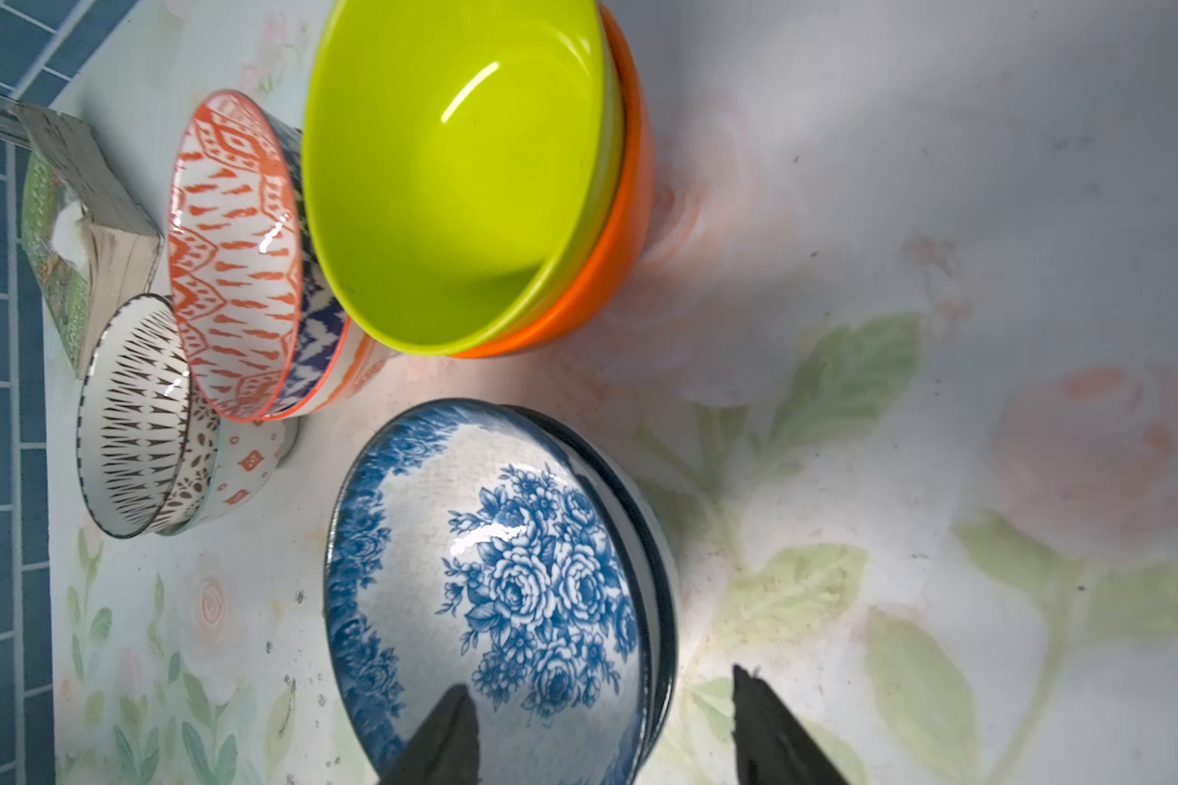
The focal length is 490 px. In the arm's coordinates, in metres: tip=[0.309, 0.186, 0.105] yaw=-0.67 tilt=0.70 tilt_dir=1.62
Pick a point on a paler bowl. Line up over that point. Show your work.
Paler bowl: pixel (482, 586)
Spot straight below the gripper: (653, 646)
Error right in the picture ≈ -0.077 m
Error up in the picture ≈ -0.002 m
Picture right, in the arm's axes = (cos(yaw), sin(yaw)) = (cos(-0.67), sin(-0.67)) = (0.784, -0.621)
Picture up, in the arm's axes = (-sin(yaw), cos(yaw)) = (0.621, 0.784)
Move = error right · picture right + error up · picture up = -0.077 · (0.784, -0.621) + (-0.002) · (0.621, 0.784) = (-0.062, 0.046) m
Target = tip + move = (0.309, 0.186) + (-0.062, 0.046) = (0.247, 0.232) m
Length of the move = √((-0.062)² + 0.046²) = 0.077 m
Lined up to begin with (within 0.02 m)? 0.077 ≥ 0.02, so no
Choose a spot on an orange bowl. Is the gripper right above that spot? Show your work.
Orange bowl: pixel (617, 249)
Spot straight below the gripper: (653, 646)
Error right in the picture ≈ -0.014 m
Error up in the picture ≈ 0.098 m
Picture right, in the arm's axes = (cos(yaw), sin(yaw)) = (cos(-0.67), sin(-0.67)) = (0.784, -0.621)
Picture up, in the arm's axes = (-sin(yaw), cos(yaw)) = (0.621, 0.784)
Move = error right · picture right + error up · picture up = -0.014 · (0.784, -0.621) + 0.098 · (0.621, 0.784) = (0.050, 0.086) m
Target = tip + move = (0.309, 0.186) + (0.050, 0.086) = (0.359, 0.272) m
Length of the move = √(0.050² + 0.086²) = 0.099 m
Lined up (within 0.02 m)? 0.099 ≥ 0.02, so no
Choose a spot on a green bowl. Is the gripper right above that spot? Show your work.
Green bowl: pixel (463, 137)
Spot straight below the gripper: (653, 646)
Error right in the picture ≈ -0.076 m
Error up in the picture ≈ 0.147 m
Picture right, in the arm's axes = (cos(yaw), sin(yaw)) = (cos(-0.67), sin(-0.67)) = (0.784, -0.621)
Picture up, in the arm's axes = (-sin(yaw), cos(yaw)) = (0.621, 0.784)
Move = error right · picture right + error up · picture up = -0.076 · (0.784, -0.621) + 0.147 · (0.621, 0.784) = (0.032, 0.162) m
Target = tip + move = (0.309, 0.186) + (0.032, 0.162) = (0.341, 0.348) m
Length of the move = √(0.032² + 0.162²) = 0.165 m
Lined up (within 0.02 m)? 0.165 ≥ 0.02, so no
